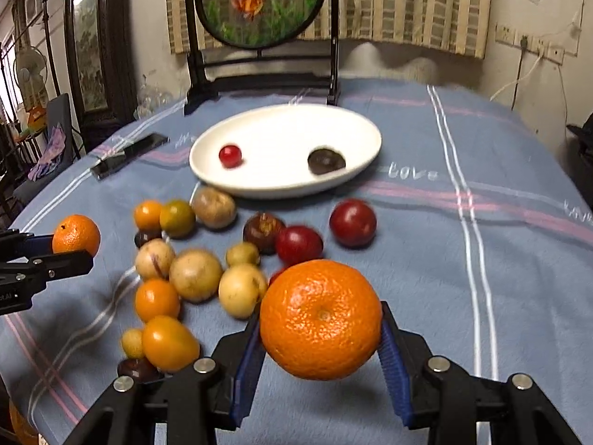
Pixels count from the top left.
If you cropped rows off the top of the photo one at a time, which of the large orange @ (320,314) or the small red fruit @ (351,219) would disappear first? The small red fruit.
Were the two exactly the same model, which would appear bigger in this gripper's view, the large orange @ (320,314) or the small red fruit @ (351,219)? The large orange.
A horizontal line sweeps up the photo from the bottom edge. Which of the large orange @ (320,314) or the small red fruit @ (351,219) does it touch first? The large orange.
